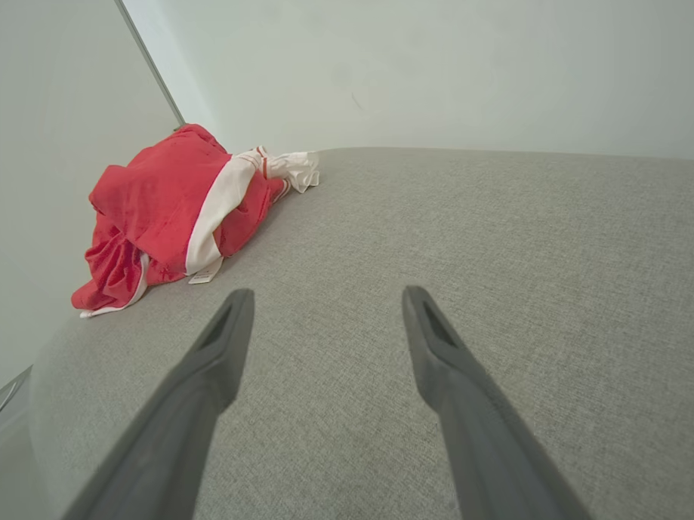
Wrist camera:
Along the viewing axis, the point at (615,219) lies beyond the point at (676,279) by 5.0 cm.
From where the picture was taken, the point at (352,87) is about 66.7 cm away.
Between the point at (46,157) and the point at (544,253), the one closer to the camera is the point at (544,253).
